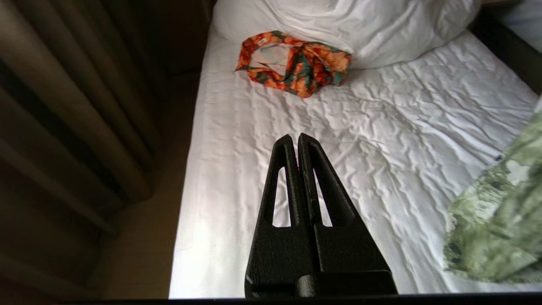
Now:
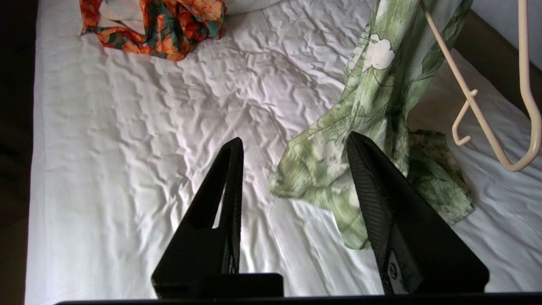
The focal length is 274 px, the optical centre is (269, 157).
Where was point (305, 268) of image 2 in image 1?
[400, 278]
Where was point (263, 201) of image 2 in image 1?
[366, 215]
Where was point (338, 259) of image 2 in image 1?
[433, 279]
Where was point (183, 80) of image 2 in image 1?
[307, 112]
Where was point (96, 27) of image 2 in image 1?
[248, 66]
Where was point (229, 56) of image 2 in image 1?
[346, 100]
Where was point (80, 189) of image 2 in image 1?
[224, 176]
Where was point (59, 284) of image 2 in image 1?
[203, 238]
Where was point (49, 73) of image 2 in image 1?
[210, 93]
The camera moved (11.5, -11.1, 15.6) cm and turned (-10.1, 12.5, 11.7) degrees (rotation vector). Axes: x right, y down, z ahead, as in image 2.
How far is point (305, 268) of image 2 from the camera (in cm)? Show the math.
In image 1: (400, 278)
Lens distortion: small
Without the rotation = (400, 278) rotated by (10.1, -12.5, -11.7) degrees = (342, 198)
Disparity in y = 198 − 268 = -70 px
Pixels from centre = 198 − 157 = 41 px
Depth = (focal length × move down − pixels from centre × move ahead) ÷ disparity = (274 × (-11.1) − 41 × 15.6) ÷ (-70) = (-3041.4 − 639.6) ÷ (-70) = -3681 ÷ (-70) = 52.6 cm
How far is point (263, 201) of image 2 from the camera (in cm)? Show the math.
In image 1: (366, 215)
Lens distortion: small
Without the rotation = (366, 215) rotated by (10.1, -12.5, -11.7) degrees = (306, 151)
Disparity in y = 151 − 201 = -50 px
Pixels from centre = 151 − 157 = -6 px
Depth = (focal length × move down − pixels from centre × move ahead) ÷ disparity = (274 × (-11.1) − (-6) × 15.6) ÷ (-50) = (-3041.4 − (-93.6)) ÷ (-50) = -2947.8 ÷ (-50) = 59.0 cm
